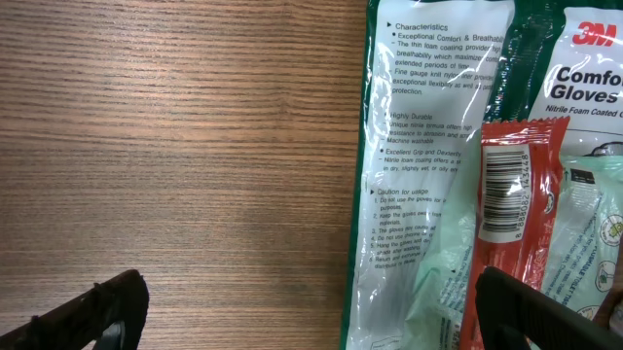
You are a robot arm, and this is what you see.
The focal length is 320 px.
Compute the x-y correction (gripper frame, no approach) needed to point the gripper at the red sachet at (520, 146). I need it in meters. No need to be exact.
right by 0.07 m, up by 0.04 m

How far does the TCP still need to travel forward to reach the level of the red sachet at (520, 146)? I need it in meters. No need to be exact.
0.02 m

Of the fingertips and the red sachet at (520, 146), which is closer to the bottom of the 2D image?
the fingertips

